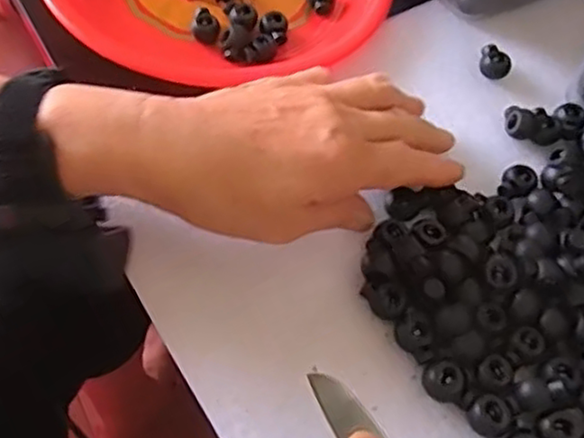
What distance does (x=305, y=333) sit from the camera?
32.2 cm

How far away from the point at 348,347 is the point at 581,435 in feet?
0.336

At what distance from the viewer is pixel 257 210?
0.298 meters

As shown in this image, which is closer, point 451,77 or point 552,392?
point 552,392

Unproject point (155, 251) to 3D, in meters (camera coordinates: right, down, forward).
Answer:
(-0.067, 0.016, 0.331)

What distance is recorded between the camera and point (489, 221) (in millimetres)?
365

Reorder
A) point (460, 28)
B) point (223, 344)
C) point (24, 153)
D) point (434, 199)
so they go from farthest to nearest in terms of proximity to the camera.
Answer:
point (460, 28) → point (434, 199) → point (223, 344) → point (24, 153)

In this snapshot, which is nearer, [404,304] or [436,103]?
[404,304]

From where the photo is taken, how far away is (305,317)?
0.325 meters

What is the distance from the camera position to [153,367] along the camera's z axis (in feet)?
3.214

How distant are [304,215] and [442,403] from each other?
0.339ft

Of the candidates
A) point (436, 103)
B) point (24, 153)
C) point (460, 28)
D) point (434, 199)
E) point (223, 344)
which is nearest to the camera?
point (24, 153)

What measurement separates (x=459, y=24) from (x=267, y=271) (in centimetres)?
22.8

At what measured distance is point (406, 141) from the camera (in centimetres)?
34.5

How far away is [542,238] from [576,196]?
31 millimetres

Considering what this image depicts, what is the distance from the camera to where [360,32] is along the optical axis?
1.372 ft

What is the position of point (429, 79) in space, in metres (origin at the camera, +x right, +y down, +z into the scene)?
(0.082, -0.084, 0.420)

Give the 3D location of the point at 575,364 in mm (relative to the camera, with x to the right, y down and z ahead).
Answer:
(126, 64, 334)

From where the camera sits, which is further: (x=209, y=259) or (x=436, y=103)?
(x=436, y=103)

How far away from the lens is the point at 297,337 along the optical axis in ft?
1.051

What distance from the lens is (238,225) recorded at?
0.302 metres

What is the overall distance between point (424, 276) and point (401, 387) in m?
0.051

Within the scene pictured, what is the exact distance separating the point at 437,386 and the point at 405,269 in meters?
0.053
